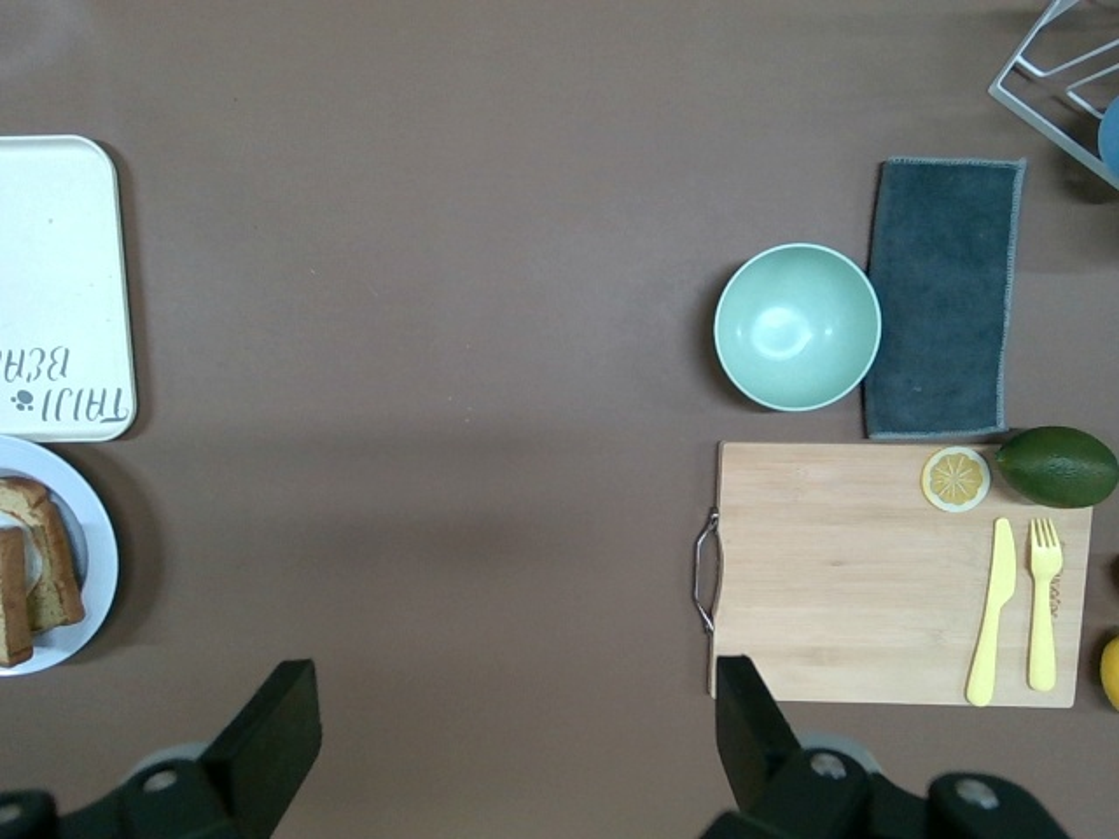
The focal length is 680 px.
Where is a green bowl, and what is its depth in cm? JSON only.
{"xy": [798, 315], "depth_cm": 57.8}
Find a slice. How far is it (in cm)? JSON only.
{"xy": [25, 499], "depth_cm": 58.8}
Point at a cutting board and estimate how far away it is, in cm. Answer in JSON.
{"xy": [852, 584], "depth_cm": 60.1}
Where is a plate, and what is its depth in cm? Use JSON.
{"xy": [88, 523], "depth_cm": 59.1}
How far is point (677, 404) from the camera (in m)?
0.599
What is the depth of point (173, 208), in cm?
59.1
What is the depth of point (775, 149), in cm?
57.5
